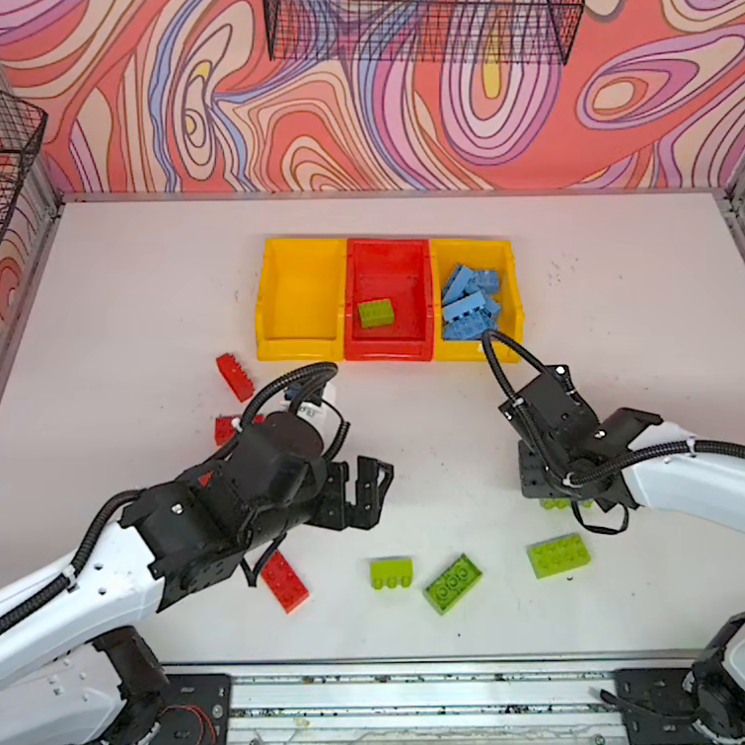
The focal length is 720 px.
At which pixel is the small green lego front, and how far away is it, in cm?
(383, 574), 81.9 cm
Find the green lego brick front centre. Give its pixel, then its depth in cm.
(458, 581), 81.8 cm
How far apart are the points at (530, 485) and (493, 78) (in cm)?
62.7
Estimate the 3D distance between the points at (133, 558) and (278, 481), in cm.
12.3
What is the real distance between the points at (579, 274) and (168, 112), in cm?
70.7
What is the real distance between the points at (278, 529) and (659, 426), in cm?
34.8
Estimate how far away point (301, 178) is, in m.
1.266
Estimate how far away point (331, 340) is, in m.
1.002
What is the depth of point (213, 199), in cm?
129.4
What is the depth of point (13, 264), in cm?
117.1
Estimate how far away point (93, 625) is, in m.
0.509
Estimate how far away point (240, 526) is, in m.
0.585
